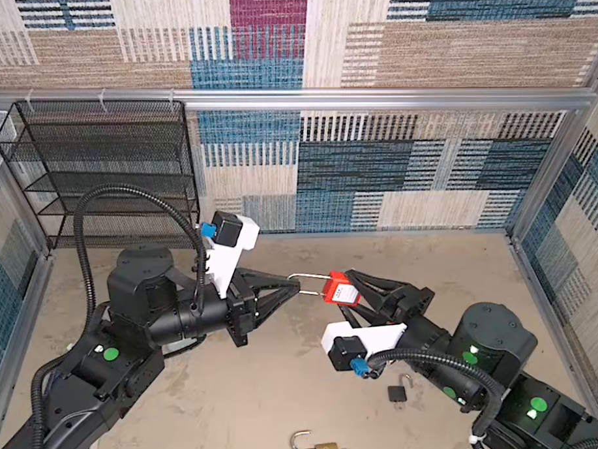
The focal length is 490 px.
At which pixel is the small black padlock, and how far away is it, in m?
(400, 392), 0.953 m
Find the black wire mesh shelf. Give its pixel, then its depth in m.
(59, 148), 1.062 m
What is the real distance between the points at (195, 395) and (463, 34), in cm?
84.0
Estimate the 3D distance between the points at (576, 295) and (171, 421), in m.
0.888
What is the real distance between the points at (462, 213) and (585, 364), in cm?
44.2
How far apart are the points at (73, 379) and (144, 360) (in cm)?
7.1
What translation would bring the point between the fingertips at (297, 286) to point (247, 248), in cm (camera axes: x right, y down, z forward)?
-6.1, -4.3, -7.0
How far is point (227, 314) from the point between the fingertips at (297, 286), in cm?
10.4
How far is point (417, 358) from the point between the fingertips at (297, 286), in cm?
16.9
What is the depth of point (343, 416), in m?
0.930
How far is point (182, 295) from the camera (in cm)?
58.1
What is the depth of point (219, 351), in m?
1.041
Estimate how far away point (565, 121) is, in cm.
104.9
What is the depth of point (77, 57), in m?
0.914
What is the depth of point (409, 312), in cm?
56.0
